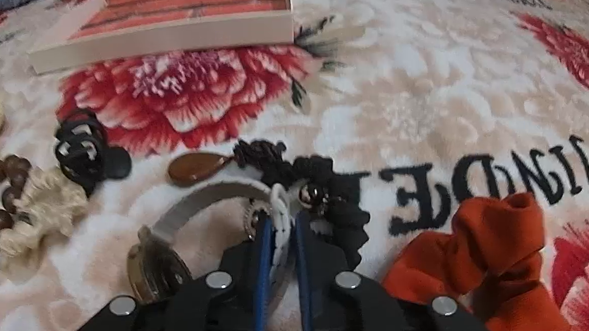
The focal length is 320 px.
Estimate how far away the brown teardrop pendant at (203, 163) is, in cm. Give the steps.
Actual size: about 3.7 cm
Edges: (169, 177), (223, 155)
Apparent size = sqrt((223 - 169)^2 + (177 - 155)^2) = 58 px
Distance from the camera = focal length * actual size / apparent size = 320 * 3.7 / 58 = 20.4 cm
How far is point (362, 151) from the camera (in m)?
0.20
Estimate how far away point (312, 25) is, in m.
0.35
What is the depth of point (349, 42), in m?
0.31
